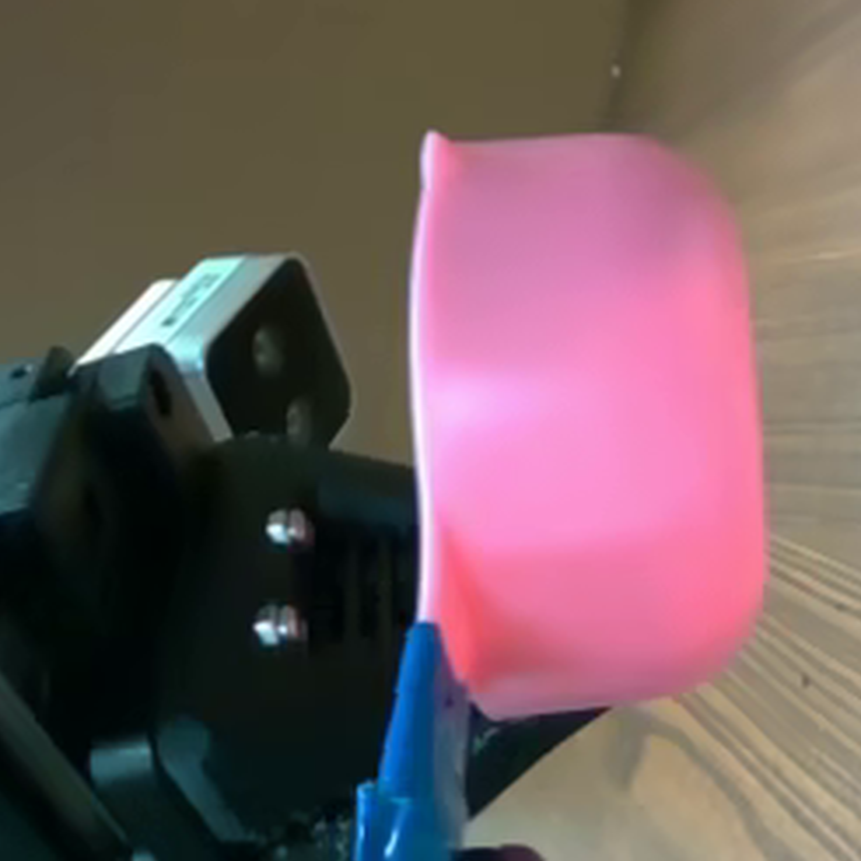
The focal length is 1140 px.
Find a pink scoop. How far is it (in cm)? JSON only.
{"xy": [586, 397], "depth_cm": 11.0}
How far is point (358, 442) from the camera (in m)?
0.859
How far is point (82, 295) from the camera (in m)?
0.820
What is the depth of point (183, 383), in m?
0.183
